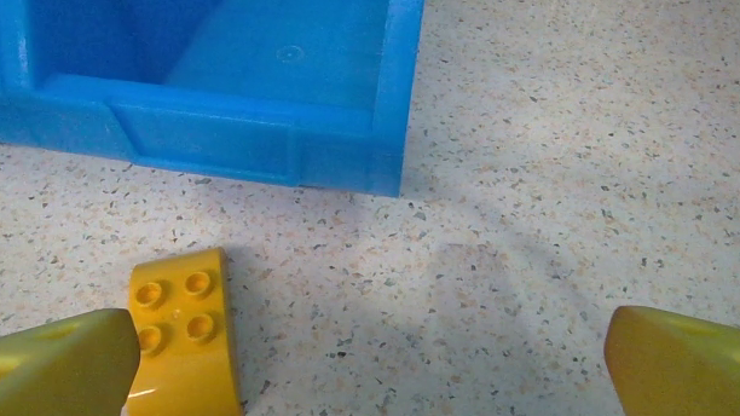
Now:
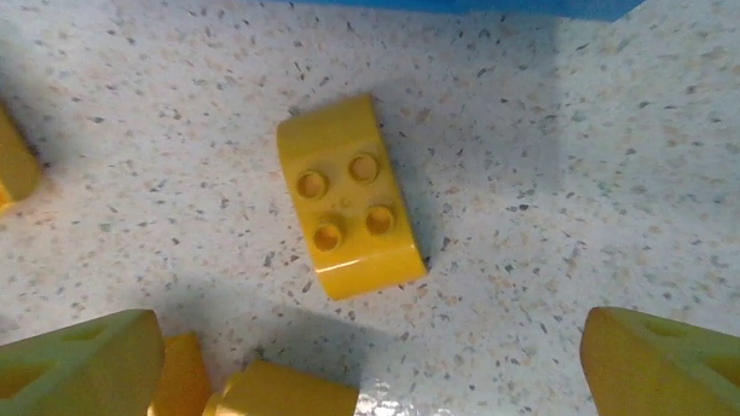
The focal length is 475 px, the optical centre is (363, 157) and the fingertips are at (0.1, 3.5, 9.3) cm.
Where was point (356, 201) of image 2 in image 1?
[184, 310]
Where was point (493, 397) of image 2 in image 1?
out of view
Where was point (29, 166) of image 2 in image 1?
out of view
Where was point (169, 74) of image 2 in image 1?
[65, 230]
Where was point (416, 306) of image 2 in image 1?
out of view
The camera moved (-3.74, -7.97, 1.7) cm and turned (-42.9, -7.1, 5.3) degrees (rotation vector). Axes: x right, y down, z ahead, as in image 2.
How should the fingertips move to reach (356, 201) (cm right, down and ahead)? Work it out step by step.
Same point in image 1: (184, 310)
Lens distortion: small
Without the rotation = (184, 310) rotated by (42.9, 7.1, -5.3) degrees = (243, -50)
Disparity in y = -50 - 201 = -251 px
Pixels from centre = -50 - 157 = -207 px
Depth = (focal length * move down - pixels from centre * move ahead) / disparity = (475 * (-7.97) - (-207) * 1.7) / (-251) = (-3785.75 - (-351.9)) / (-251) = -3433.85 / (-251) = 13.7 cm
Right of the camera = (x - centre x) * depth / focal length = (356 - 363) * 13.7 / 475 = -0.2 cm
Down from the camera = (y - centre y) * depth / focal length = (201 - 157) * 13.7 / 475 = 1.3 cm
From the fingertips = (right, down, depth) - fingertips = (-0.2, 1.3, 13.7) - (0.1, 3.5, 9.3) = (-0.3, -2.2, 4.4) cm
Between the fingers? no
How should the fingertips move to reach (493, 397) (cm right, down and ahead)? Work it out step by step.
Same point in image 1: out of view, so can't triangulate
Depth by eye ≈ 15.5 cm
Right of the camera = (x - centre x) * depth / focal length = (493 - 363) * 15.5 / 475 = 4.2 cm
Down from the camera = (y - centre y) * depth / focal length = (397 - 157) * 15.5 / 475 = 7.8 cm
From the fingertips = (right, down, depth) - fingertips = (4.2, 7.8, 15.5) - (0.1, 3.5, 9.3) = (4.1, 4.3, 6.2) cm
Between the fingers? no
